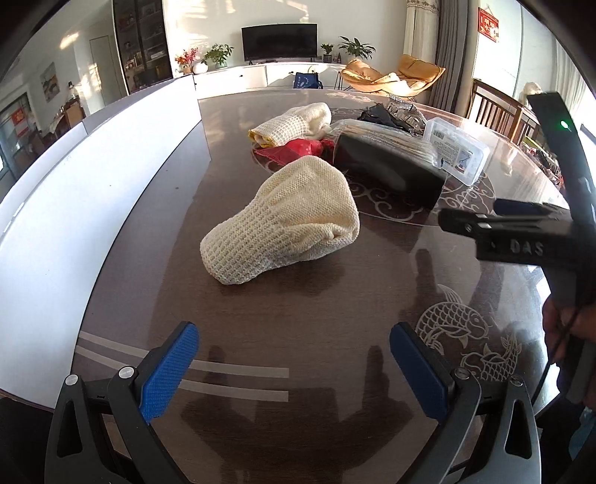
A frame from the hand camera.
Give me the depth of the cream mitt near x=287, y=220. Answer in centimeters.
about 12.8 cm

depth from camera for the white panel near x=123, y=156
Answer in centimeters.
about 17.2 cm

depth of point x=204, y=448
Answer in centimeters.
about 8.6 cm

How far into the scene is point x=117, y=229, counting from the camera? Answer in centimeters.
about 18.0 cm

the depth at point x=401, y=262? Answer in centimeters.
about 15.7 cm

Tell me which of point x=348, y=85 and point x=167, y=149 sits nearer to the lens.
point x=167, y=149

